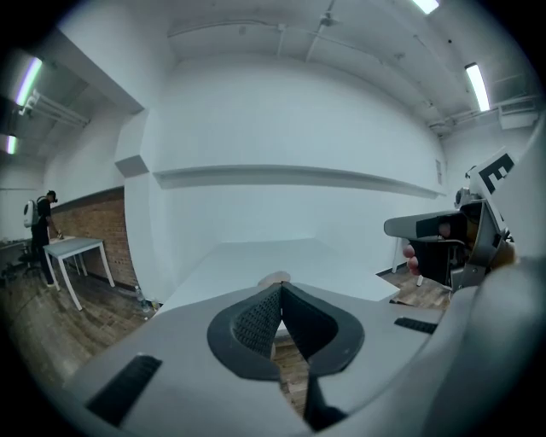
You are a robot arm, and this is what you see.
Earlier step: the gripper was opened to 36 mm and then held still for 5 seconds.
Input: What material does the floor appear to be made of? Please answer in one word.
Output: Wood
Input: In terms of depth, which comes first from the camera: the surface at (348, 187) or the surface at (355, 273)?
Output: The surface at (355, 273), I think.
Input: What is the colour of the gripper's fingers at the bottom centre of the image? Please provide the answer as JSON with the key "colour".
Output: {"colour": "black"}
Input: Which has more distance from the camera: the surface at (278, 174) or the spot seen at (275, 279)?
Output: The surface at (278, 174).
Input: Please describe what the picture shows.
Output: The picture is a fisheye view of a gripper in front of a white table in a white-walled room, with a second device held by a hand on the right and a person standing beside another table in the left background.
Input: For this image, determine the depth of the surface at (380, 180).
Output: Its depth is about 1.44 m.
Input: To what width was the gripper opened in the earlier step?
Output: It was opened to 36 mm.
